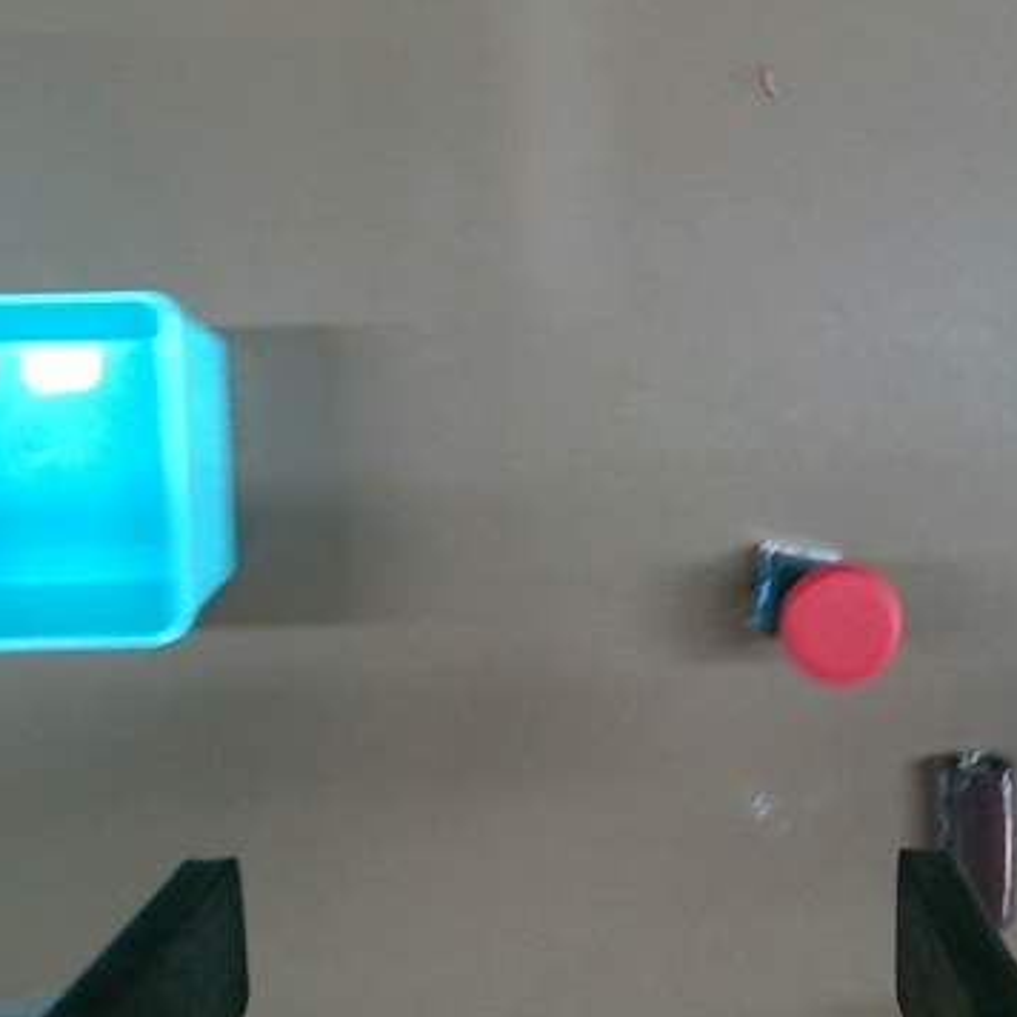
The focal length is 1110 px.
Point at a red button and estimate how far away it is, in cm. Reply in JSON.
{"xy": [844, 612], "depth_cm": 34.5}
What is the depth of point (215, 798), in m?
0.41
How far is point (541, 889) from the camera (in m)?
0.42
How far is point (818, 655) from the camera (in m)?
0.34
